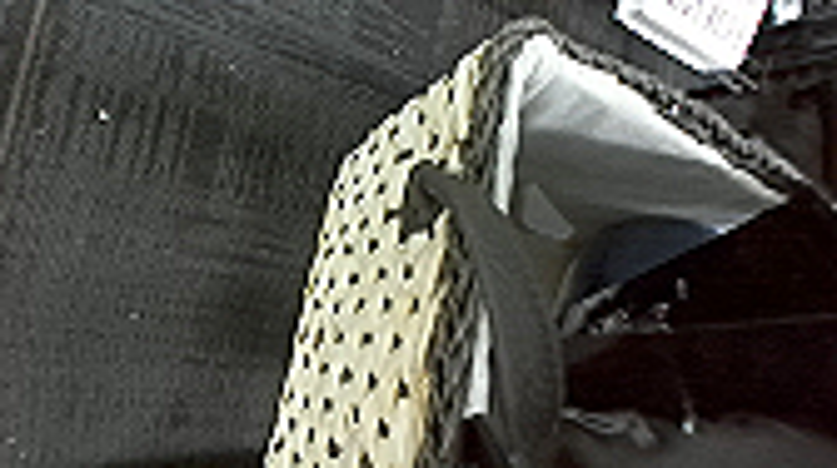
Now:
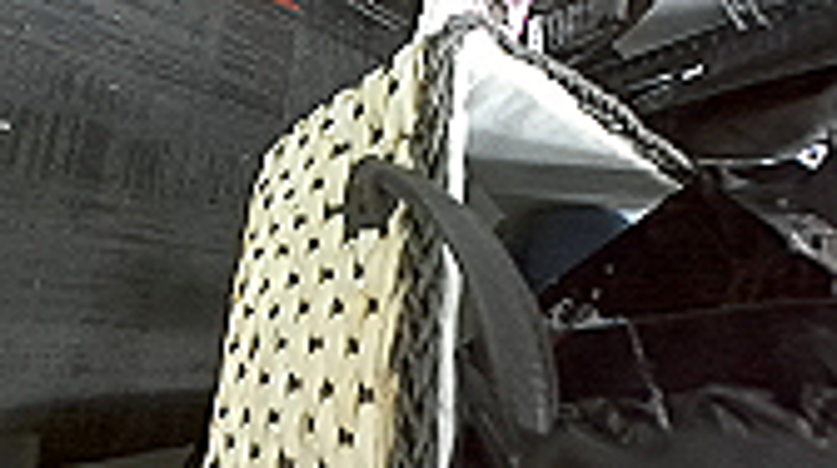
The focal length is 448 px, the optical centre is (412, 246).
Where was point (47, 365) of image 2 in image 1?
[142, 415]
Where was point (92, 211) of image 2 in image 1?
[199, 225]
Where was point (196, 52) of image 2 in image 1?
[328, 23]
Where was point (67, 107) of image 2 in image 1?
[175, 93]
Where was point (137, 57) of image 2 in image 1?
[259, 29]
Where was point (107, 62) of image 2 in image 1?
[224, 36]
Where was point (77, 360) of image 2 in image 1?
[175, 409]
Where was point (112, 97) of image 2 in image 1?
[227, 80]
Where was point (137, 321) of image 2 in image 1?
[244, 361]
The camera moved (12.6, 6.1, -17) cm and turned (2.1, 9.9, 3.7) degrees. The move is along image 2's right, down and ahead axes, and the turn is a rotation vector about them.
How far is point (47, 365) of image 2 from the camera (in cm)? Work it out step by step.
In image 1: (142, 415)
Lens distortion: small
With the camera's turn undone = (142, 415) rotated by (-2.1, -9.9, -3.7) degrees = (32, 481)
Parallax in y = 481 − 365 = 116 px
Pixels from centre = 481 − 246 = 235 px
Depth = (focal length × move down − pixels from centre × move ahead) / parallax = (448 × 6.1 − 235 × (-17)) / 116 = (2732.8 − (-3995)) / 116 = 6727.8 / 116 = 58.0 cm
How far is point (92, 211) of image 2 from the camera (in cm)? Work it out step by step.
In image 1: (199, 225)
Lens distortion: small
With the camera's turn undone = (199, 225) rotated by (-2.1, -9.9, -3.7) degrees = (94, 258)
Parallax in y = 258 − 211 = 47 px
Pixels from centre = 258 − 246 = 12 px
Depth = (focal length × move down − pixels from centre × move ahead) / parallax = (448 × 6.1 − 12 × (-17)) / 47 = (2732.8 − (-204)) / 47 = 2936.8 / 47 = 62.5 cm
